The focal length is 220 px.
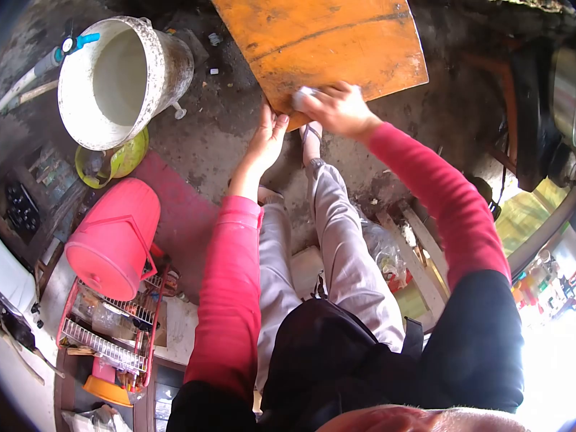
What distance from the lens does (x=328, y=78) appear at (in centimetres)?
31.5

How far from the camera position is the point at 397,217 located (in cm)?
118.5

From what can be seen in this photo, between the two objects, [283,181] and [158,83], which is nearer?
[158,83]

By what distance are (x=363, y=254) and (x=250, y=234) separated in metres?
0.316

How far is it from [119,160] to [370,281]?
820mm

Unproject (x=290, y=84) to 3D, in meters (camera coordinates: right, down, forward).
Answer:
(0.002, -0.214, 0.319)

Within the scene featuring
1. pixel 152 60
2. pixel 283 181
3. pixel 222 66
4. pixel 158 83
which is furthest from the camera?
pixel 283 181

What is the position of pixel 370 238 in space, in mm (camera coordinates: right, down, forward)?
(367, 101, 949)

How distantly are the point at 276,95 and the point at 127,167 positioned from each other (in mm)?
612

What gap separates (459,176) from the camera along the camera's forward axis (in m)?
0.244

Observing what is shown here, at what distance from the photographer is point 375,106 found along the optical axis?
0.756 metres

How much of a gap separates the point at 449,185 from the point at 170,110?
2.879ft

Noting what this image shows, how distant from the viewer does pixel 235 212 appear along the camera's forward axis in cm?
32.1

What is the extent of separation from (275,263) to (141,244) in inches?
20.26

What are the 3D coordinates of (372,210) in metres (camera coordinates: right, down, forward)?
(0.451, -0.029, 1.128)

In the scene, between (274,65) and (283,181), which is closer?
(274,65)

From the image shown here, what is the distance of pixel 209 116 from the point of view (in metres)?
0.736

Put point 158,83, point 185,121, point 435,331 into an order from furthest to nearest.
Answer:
point 185,121
point 158,83
point 435,331

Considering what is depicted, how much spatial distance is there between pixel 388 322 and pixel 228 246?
36.4 centimetres

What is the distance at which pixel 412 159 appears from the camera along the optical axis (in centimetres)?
27.5

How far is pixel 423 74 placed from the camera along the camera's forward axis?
302 mm

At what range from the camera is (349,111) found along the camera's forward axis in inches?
12.05

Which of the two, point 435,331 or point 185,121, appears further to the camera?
point 185,121
